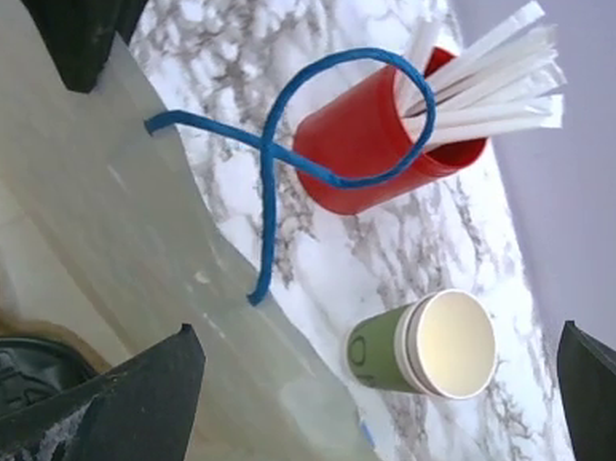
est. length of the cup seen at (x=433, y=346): 13.2 cm
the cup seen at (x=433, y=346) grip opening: 7.2 cm
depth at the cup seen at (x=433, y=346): 49.1 cm
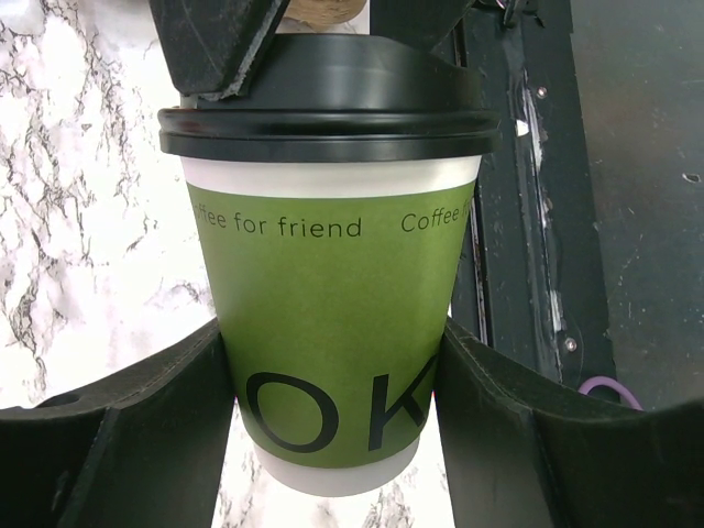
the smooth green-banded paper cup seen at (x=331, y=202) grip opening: 6.6 cm
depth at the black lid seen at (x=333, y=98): 7.9 cm
